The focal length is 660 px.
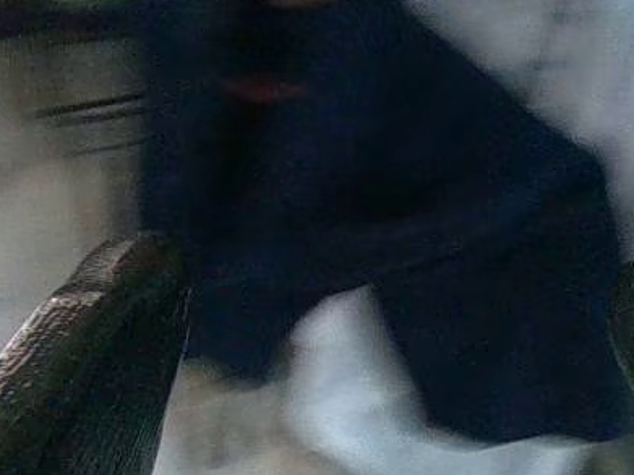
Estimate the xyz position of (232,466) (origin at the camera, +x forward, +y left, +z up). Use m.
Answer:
(0.890, 0.110, -0.303)

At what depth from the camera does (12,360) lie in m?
0.069

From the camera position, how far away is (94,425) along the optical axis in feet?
0.229

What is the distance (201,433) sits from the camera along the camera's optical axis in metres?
0.922

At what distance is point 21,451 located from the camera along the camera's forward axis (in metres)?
0.060

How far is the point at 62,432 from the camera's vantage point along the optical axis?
64 mm

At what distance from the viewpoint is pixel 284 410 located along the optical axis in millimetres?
964

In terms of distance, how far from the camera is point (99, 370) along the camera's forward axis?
71 millimetres

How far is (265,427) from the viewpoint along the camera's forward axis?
93.9 centimetres

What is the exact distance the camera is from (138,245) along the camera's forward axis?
9.1cm

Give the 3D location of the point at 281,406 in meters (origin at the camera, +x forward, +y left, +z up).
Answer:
(0.970, 0.050, -0.244)

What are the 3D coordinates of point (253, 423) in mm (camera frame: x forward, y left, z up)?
(940, 87, -261)
